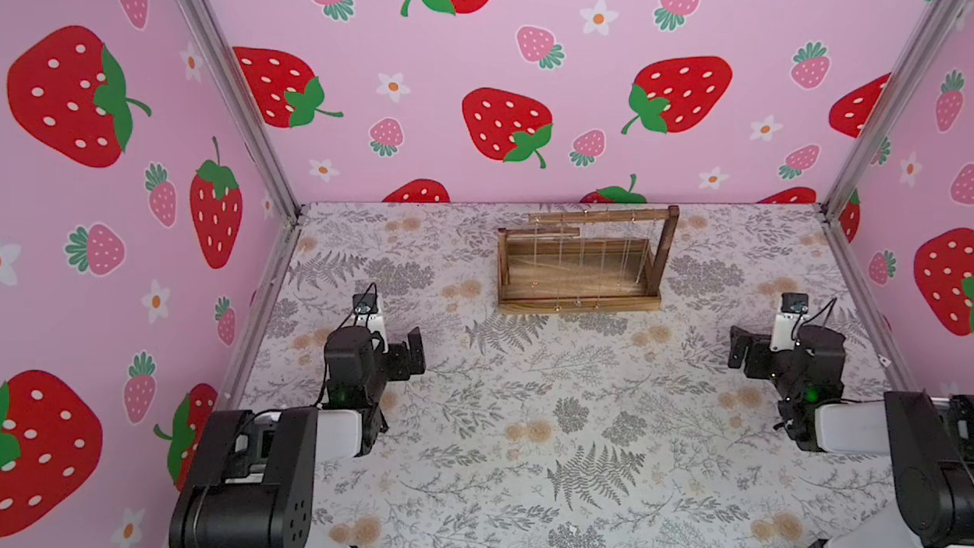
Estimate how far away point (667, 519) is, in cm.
83.7
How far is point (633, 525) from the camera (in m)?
0.831
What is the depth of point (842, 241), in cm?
124.5
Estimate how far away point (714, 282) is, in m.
1.114
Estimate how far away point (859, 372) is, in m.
0.990
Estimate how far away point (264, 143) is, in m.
1.113
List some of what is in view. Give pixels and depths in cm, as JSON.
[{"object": "wooden jewelry display stand", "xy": [564, 261], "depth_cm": 115.4}]
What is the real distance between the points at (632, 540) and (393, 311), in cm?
57.0
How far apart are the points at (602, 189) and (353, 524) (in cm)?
79.4
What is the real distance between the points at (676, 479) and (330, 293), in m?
0.708
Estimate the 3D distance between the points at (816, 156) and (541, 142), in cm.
57.2
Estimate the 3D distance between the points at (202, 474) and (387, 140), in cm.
79.1
